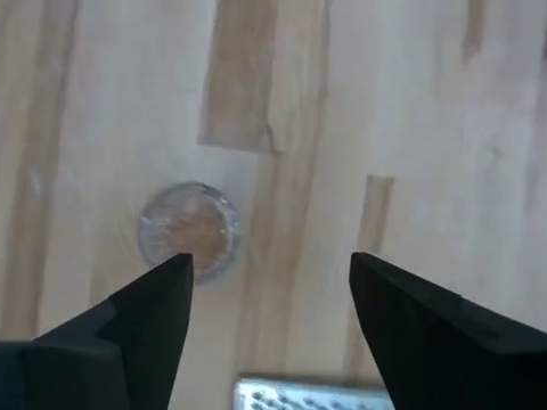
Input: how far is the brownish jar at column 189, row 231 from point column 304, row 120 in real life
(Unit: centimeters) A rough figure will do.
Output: 8 cm
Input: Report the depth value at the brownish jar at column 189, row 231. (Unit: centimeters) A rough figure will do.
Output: 18 cm
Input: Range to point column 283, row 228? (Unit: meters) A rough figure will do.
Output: 0.19 m
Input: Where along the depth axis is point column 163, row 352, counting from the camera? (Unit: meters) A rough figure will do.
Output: 0.08 m
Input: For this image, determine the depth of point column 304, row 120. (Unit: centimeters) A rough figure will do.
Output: 19 cm
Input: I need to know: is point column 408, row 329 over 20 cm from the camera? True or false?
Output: false
